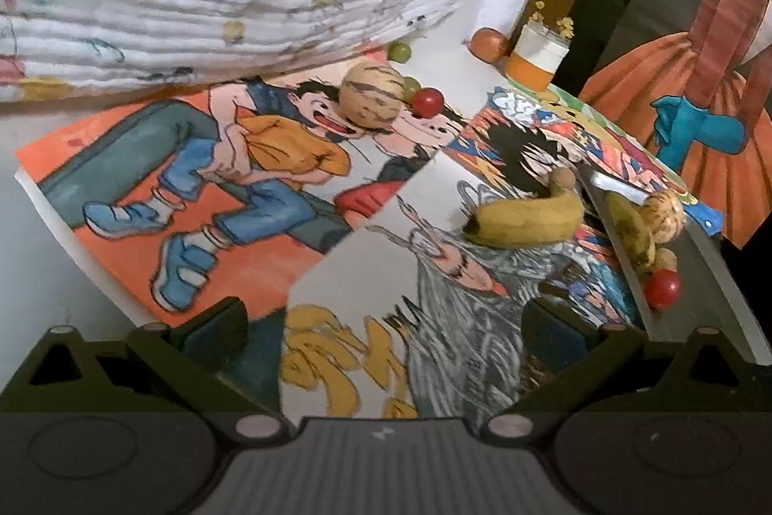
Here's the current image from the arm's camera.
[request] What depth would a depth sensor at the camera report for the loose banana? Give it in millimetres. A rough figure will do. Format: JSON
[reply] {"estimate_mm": 251}
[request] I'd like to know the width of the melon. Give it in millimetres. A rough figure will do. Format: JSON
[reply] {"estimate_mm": 49}
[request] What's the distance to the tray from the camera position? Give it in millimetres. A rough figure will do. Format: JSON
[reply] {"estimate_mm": 335}
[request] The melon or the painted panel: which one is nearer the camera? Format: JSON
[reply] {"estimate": "melon"}
